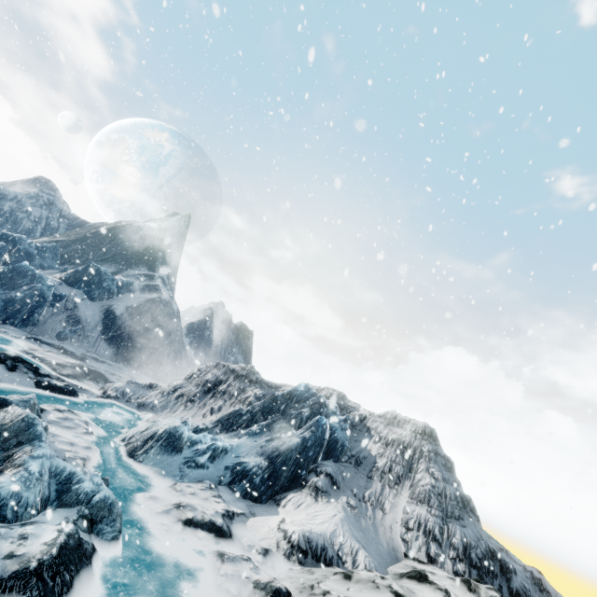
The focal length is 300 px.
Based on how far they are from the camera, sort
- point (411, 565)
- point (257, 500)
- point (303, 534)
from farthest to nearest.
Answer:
point (257, 500) > point (411, 565) > point (303, 534)

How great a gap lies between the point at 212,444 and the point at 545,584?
1423 centimetres

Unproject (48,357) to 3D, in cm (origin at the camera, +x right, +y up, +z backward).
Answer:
(-1695, -402, -2028)

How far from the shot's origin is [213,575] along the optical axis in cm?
627

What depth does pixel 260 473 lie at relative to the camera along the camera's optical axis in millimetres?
11742

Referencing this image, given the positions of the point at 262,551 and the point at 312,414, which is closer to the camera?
the point at 262,551

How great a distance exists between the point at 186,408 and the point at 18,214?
283 feet

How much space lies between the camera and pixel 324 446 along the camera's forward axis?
45.2 ft

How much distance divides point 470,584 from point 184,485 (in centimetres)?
880

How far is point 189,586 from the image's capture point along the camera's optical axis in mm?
5828

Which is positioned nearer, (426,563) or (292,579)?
(292,579)

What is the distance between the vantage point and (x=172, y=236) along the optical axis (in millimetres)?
65375

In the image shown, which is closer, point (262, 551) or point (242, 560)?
point (242, 560)

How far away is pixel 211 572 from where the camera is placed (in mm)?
6336

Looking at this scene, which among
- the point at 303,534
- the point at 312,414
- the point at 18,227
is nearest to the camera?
the point at 303,534

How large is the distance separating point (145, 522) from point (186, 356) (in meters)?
41.6

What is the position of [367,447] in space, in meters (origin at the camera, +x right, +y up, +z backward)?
(3.47, -7.52, -15.09)

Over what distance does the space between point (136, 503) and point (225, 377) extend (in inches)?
531

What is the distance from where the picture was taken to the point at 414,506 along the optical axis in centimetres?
1172

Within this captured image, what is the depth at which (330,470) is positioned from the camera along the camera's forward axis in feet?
41.2

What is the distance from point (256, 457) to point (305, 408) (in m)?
4.46

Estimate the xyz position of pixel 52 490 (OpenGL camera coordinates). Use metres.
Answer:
(-4.83, -3.77, -5.86)

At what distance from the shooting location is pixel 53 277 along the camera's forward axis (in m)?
37.2
